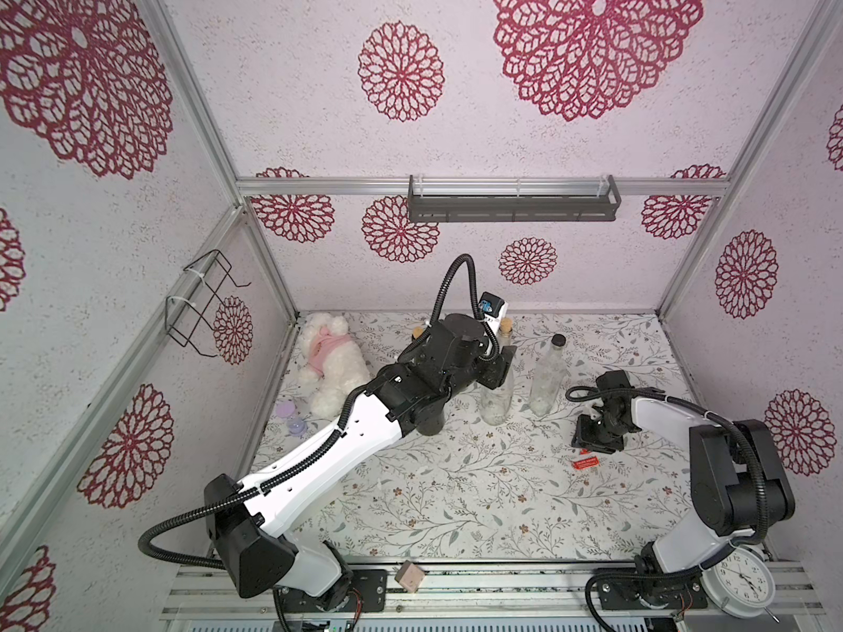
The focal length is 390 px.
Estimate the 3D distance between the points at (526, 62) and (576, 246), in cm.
47.8
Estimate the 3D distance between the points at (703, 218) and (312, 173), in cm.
100.2
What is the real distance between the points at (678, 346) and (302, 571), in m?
1.170
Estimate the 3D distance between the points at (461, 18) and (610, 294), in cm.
83.3
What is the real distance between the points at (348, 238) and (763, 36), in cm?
98.8
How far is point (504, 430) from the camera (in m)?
0.983
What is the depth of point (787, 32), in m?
0.740
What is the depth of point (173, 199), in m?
0.767
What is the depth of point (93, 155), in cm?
59.5
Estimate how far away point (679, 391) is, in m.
1.062
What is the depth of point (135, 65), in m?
0.675
